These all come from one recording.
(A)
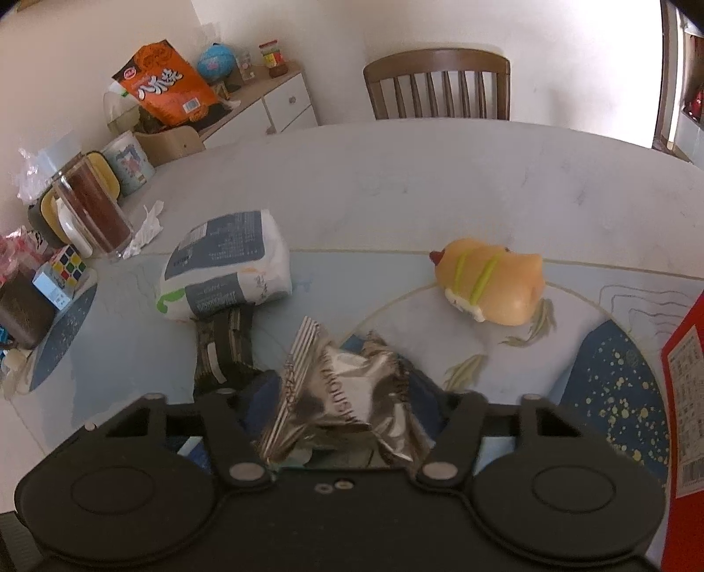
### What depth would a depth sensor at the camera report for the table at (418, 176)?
13.1 in.

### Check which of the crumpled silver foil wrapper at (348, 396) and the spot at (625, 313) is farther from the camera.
The spot at (625, 313).

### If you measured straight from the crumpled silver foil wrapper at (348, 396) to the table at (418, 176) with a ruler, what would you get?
11.0 in.

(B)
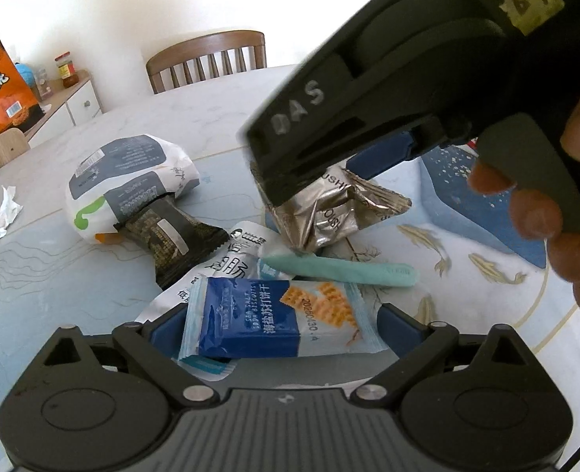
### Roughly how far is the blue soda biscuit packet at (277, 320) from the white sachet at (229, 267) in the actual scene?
2.3 in.

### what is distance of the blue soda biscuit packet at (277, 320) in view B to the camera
4.9 in.

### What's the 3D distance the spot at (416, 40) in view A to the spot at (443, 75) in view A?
5.9 in.

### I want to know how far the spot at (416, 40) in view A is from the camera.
30.3 in.

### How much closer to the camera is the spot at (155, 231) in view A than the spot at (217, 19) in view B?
18.4 in.

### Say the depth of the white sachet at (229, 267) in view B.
6.8 in.

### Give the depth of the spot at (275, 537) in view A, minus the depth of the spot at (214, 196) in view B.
-8.0 in.

